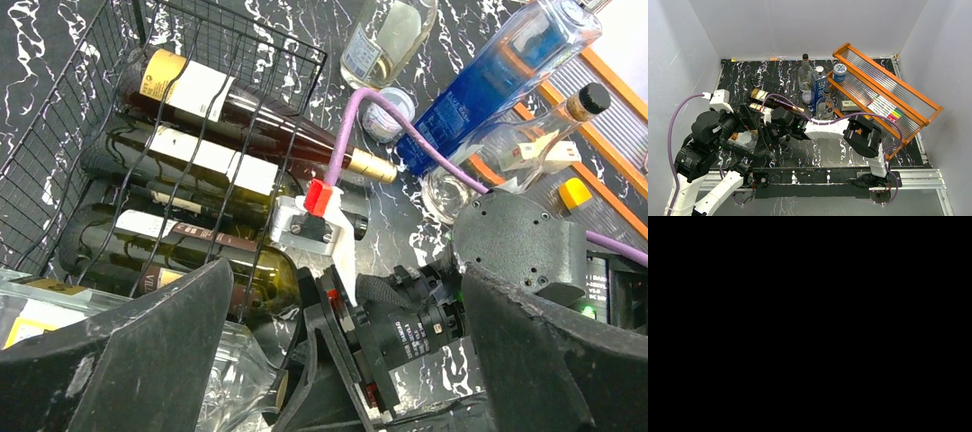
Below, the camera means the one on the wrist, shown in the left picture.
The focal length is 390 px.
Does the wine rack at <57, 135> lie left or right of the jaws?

I'm going with left.

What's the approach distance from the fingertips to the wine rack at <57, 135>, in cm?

Still 25.6 centimetres.

